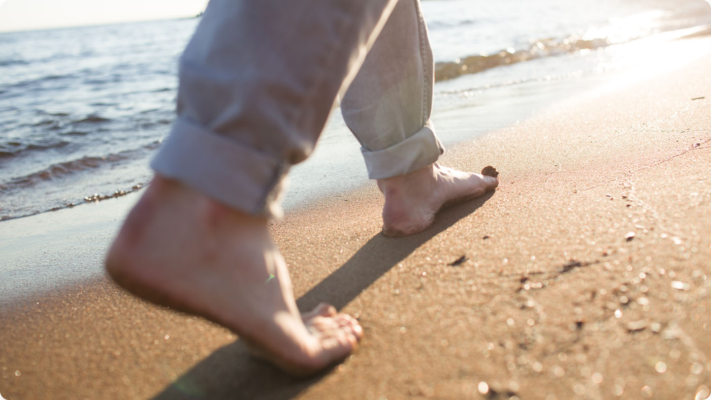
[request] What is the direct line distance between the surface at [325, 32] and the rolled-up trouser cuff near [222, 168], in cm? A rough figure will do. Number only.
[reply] 18
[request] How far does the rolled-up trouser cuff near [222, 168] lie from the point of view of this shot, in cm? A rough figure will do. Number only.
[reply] 70
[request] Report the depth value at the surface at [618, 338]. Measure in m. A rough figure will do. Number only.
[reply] 0.75
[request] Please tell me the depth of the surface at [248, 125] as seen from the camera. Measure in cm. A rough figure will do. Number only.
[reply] 70
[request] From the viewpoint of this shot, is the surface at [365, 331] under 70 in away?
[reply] Yes
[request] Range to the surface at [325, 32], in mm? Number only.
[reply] 718
